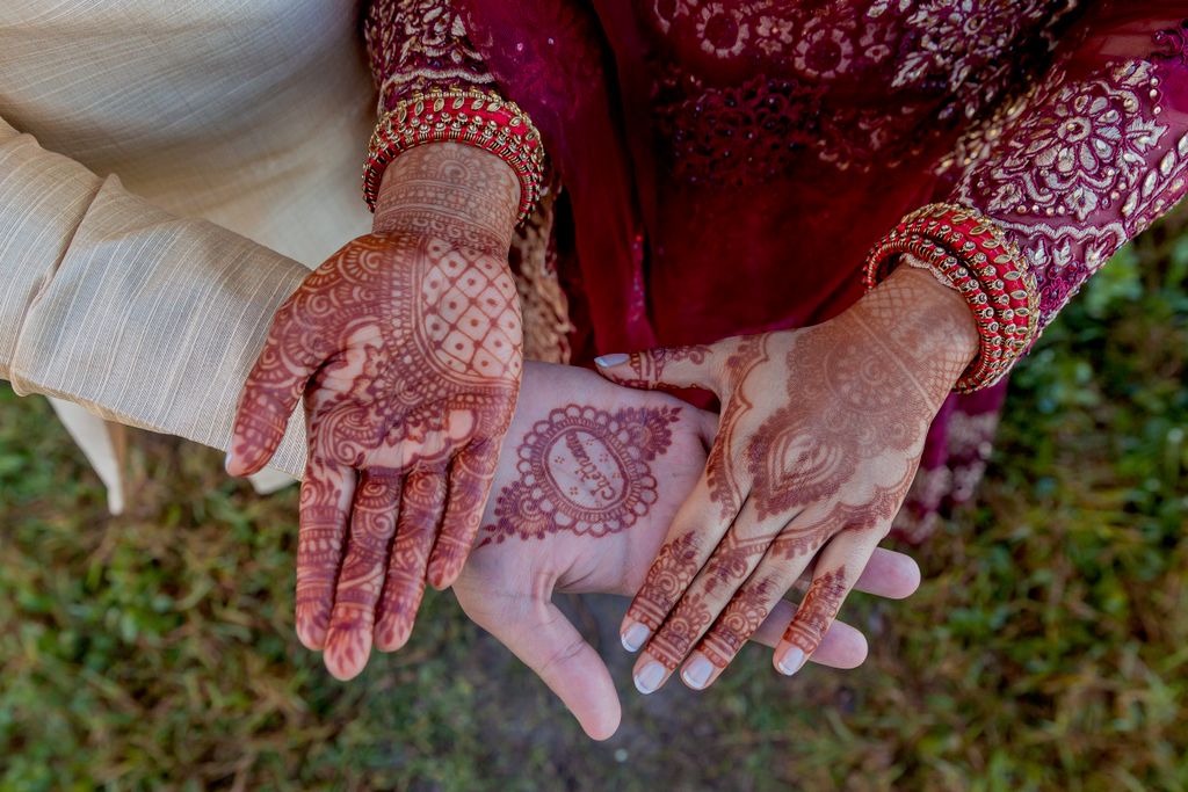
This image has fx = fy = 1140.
How far from the camera would you say the red beaded bracelet at pixel (973, 280) is?
(A) 44 cm
(B) 76 cm
Answer: (A)
More than 4.1 cm wide: is that true of the red beaded bracelet at pixel (973, 280)?
(A) Yes
(B) No
Answer: (A)
